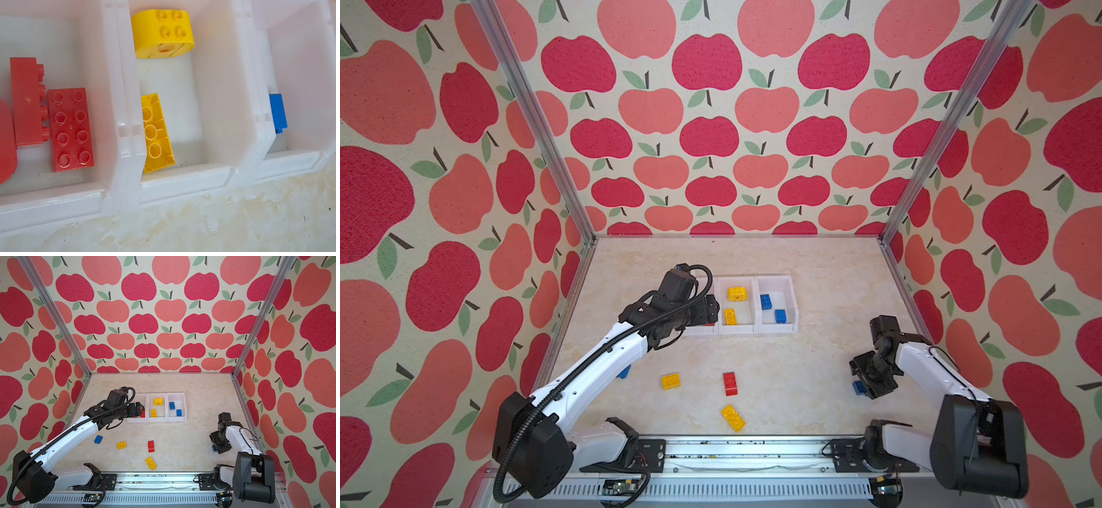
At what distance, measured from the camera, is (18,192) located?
241 millimetres

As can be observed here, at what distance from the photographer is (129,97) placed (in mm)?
213

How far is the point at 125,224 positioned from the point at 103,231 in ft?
0.068

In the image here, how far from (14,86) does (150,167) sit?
128 millimetres

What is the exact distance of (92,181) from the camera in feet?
0.879

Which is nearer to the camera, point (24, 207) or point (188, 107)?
point (24, 207)

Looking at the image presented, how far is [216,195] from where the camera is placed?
1.073ft

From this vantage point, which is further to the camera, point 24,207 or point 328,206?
point 328,206

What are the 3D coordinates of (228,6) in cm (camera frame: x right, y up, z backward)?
(5.3, 10.2, -27.4)

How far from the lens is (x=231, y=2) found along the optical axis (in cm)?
27.1

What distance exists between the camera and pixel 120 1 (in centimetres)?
22.1

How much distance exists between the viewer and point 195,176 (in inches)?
10.52

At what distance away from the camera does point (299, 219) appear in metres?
0.373

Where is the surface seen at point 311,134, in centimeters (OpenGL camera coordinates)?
(16.0, -0.7, -35.1)

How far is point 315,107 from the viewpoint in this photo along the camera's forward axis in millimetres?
343

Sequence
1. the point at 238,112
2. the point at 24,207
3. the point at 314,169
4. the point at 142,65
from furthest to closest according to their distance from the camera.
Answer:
the point at 314,169
the point at 142,65
the point at 238,112
the point at 24,207

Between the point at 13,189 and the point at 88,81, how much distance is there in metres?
0.103

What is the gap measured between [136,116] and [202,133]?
130 millimetres

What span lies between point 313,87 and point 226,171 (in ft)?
0.479

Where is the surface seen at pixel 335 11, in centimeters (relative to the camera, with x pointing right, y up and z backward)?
(25.4, 16.5, -46.9)

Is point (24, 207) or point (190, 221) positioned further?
point (190, 221)

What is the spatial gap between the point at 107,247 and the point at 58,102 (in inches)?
4.95

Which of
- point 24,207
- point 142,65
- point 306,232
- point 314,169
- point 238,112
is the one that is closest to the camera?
point 24,207
